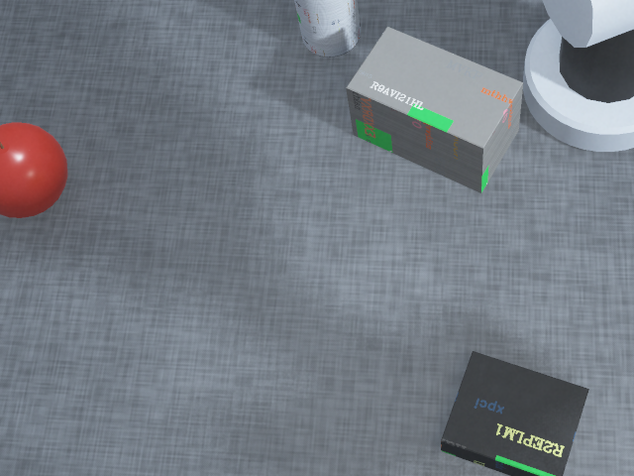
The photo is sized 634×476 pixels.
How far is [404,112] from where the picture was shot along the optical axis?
85.0cm

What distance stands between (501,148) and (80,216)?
0.36m

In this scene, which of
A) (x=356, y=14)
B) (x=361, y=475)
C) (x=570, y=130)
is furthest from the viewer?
(x=356, y=14)

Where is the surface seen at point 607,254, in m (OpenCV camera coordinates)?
(0.229, 0.013, 0.857)

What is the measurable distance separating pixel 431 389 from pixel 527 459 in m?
0.10

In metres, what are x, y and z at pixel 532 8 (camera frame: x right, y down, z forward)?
(0.192, -0.204, 0.969)

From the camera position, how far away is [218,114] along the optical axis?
95.7 cm

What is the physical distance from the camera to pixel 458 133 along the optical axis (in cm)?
83.6

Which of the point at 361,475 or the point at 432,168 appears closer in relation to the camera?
the point at 361,475

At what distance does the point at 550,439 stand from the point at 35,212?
0.45 m

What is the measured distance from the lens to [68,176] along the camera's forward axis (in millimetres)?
947

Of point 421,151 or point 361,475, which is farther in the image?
point 421,151

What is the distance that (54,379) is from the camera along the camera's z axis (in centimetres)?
86.4

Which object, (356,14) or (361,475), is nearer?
(361,475)

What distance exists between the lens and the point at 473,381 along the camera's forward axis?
794 mm

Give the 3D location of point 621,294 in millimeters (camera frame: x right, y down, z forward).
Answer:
(236, 43, 841)

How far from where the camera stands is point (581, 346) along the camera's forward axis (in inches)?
32.54

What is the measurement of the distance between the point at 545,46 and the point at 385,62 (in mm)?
141

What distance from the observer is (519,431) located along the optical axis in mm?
774

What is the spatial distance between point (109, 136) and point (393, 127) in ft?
0.85

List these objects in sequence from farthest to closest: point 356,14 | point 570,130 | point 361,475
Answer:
point 356,14, point 570,130, point 361,475

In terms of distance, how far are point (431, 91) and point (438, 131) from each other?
3.4 centimetres

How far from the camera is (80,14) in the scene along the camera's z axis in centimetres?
102.5
